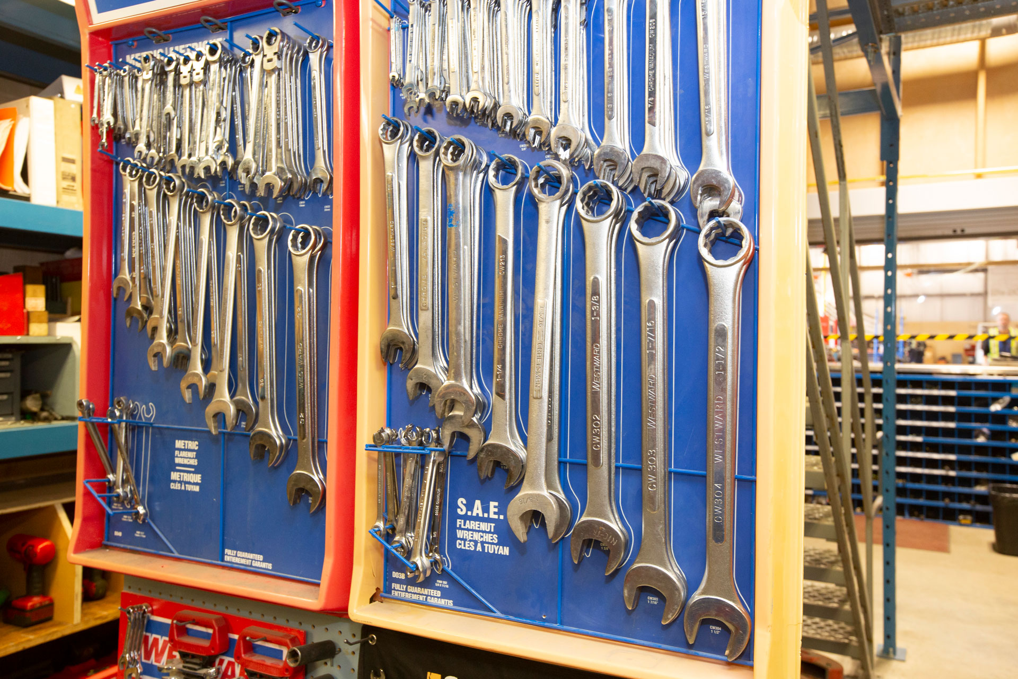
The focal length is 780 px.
[request] Does a 16 centimeters opening suffice to grasp the wrench jaw near (x=721, y=614) across its width? Answer in JSON.
[reply] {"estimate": true}
[request] Find the distance between the open-end wrench near (x=721, y=437) and the wrench jaw near (x=721, y=614). (Unit: cm) Answer in JSON.
[reply] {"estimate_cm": 20.4}
[request] how far away is the wrench jaw near (x=721, y=614) from the camera in this shot
(Unit: cm) Answer in JSON.
[reply] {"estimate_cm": 90.6}
[request] Tell me the actual length of the open-end wrench near (x=721, y=437). (Unit: cm) Answer in JSON.
[reply] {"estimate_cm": 51.2}
